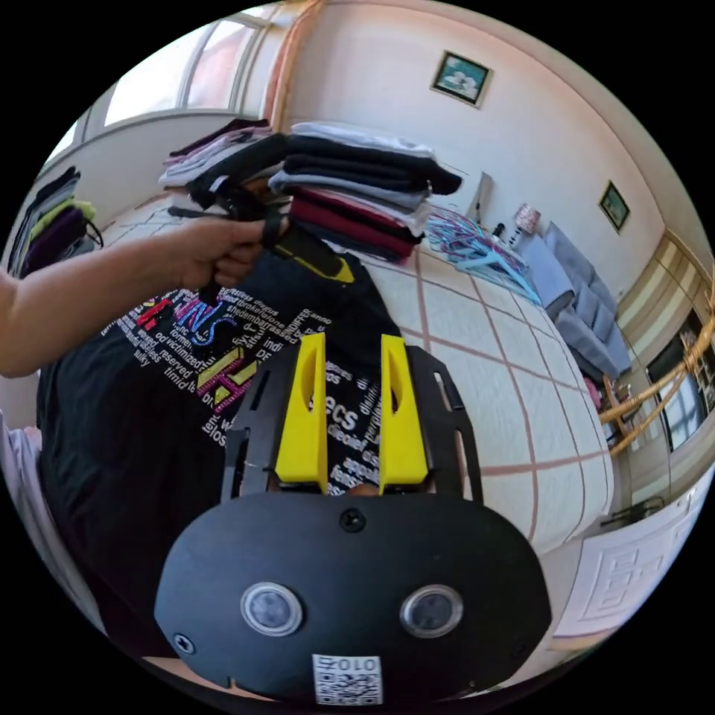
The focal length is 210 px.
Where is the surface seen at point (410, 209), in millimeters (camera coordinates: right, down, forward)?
(94, -275, 309)

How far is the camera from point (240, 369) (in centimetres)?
19.0

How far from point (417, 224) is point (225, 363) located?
1.267ft

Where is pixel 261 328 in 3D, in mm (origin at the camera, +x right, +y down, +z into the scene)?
(-110, -39, 222)

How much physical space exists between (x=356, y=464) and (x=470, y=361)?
0.766 feet

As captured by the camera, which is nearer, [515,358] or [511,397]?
[511,397]

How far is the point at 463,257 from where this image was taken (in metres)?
0.573

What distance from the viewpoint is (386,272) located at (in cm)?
39.0

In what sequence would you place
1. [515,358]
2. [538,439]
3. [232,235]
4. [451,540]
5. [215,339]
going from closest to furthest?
[451,540] < [232,235] < [215,339] < [538,439] < [515,358]

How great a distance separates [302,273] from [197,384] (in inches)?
8.81

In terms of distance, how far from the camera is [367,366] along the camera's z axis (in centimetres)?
22.5

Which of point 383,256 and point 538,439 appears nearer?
point 538,439

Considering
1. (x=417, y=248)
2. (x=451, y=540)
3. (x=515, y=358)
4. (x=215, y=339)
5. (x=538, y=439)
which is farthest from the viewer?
(x=417, y=248)

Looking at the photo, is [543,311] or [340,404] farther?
[543,311]

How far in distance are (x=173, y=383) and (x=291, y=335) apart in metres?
0.138

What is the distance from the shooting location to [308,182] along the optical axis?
0.306 metres

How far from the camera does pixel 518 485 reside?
19.0 cm

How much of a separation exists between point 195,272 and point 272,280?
141mm

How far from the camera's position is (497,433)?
22.8 cm

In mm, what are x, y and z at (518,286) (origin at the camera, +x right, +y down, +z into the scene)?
(607, -291, 623)

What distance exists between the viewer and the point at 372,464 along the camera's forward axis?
0.170m

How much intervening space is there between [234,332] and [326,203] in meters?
0.333

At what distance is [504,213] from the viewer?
1390mm
